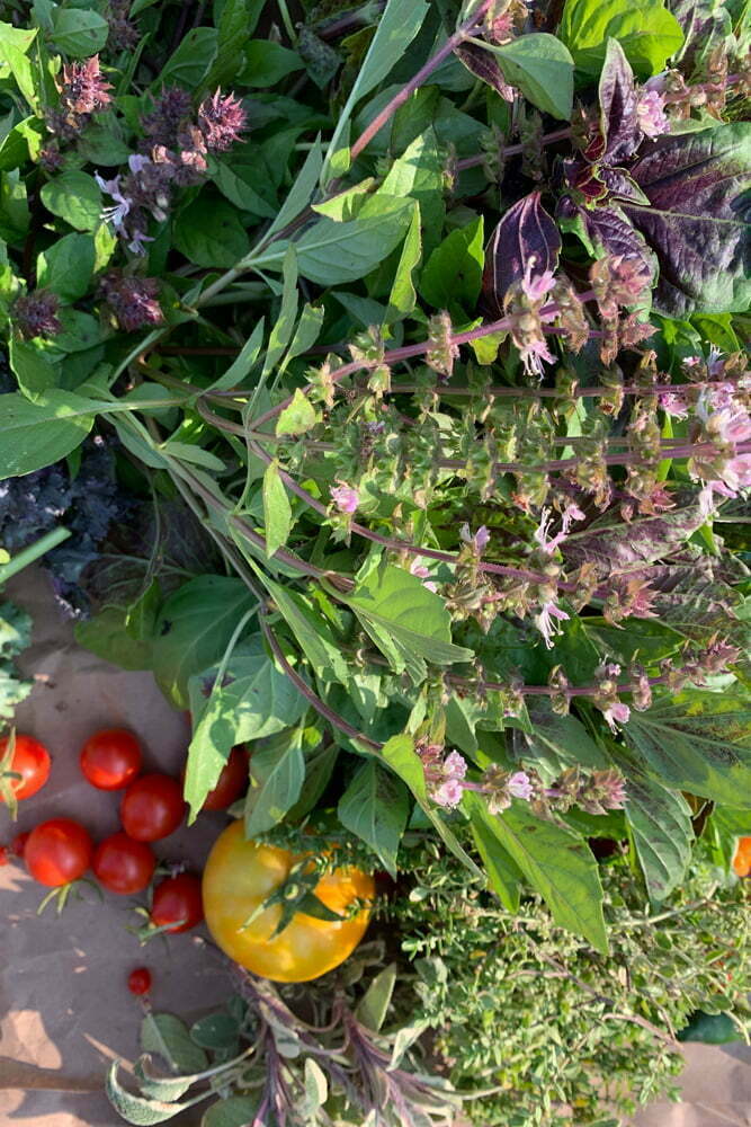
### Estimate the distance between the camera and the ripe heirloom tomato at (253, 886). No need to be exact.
21 in

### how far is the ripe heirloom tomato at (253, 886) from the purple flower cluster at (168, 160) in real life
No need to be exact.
12 in

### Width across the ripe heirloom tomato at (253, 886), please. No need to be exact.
3 in

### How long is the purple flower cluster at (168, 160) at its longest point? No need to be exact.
2 in

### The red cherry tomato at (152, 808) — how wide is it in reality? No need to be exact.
1 in

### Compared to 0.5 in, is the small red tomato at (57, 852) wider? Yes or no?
yes

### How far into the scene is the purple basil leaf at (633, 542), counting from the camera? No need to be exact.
16 in

